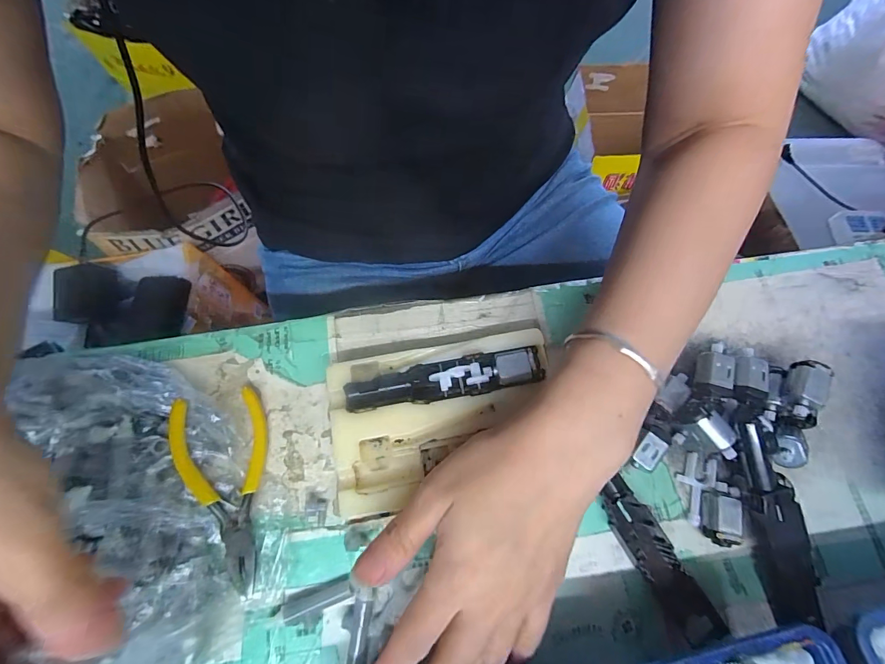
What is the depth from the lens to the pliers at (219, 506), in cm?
22.4
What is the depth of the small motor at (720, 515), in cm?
22.5
